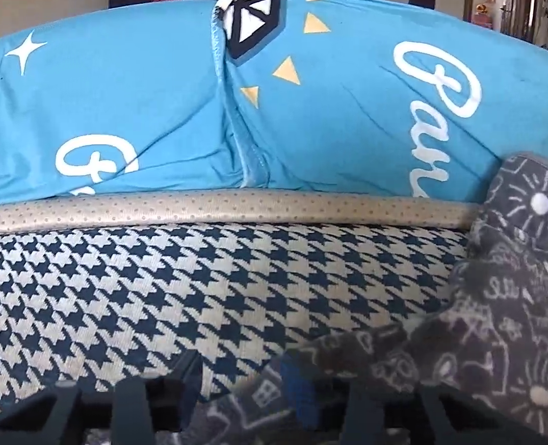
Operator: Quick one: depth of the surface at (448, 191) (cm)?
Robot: 31.2 cm
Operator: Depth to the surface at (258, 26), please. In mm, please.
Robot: 271 mm
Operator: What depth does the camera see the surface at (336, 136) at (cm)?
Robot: 29.5 cm
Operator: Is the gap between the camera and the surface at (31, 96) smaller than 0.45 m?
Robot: yes
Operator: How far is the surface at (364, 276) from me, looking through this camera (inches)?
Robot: 9.5 in
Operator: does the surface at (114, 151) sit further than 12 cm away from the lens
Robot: yes
